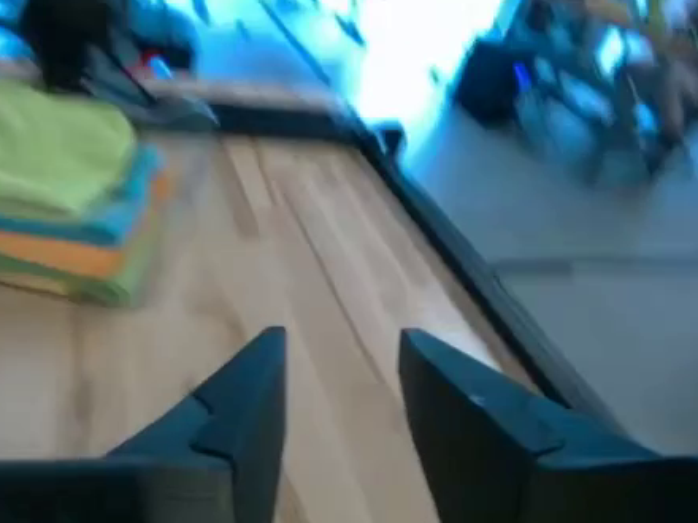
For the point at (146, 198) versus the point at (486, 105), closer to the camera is the point at (146, 198).
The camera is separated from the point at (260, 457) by 7.0 centimetres.
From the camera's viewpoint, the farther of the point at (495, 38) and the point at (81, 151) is the point at (495, 38).
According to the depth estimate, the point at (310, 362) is 39.0 centimetres from the camera.
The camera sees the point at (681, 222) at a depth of 327.7 centimetres.
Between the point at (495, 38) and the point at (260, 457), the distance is 414.3 centimetres.
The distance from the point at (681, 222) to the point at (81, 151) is 363.9 centimetres.
